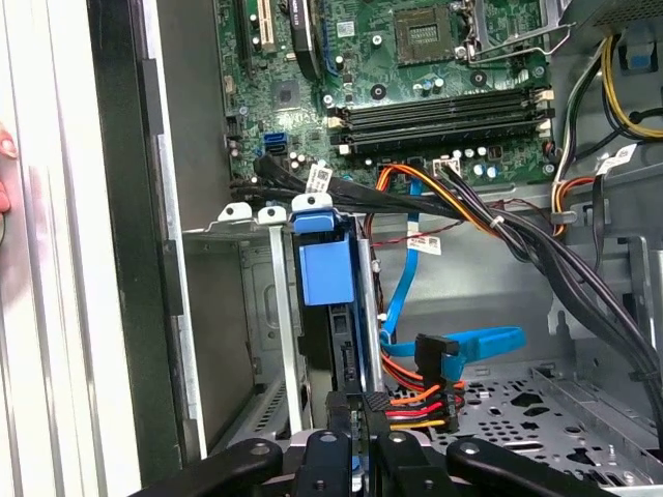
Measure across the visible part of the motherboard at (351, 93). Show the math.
Real size: about 24.3 cm
Edges: (223, 93), (551, 93)
Apparent size = 551 - 223 = 328 px
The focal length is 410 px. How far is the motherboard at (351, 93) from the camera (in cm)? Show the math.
Distance from the camera = focal length * real size / apparent size = 410 * 24.3 / 328 = 30.4 cm
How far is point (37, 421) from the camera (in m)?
0.369
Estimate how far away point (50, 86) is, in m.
0.363
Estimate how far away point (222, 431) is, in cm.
23.5
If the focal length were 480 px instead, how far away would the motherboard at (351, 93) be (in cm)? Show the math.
Distance from the camera = focal length * real size / apparent size = 480 * 24.3 / 328 = 35.6 cm
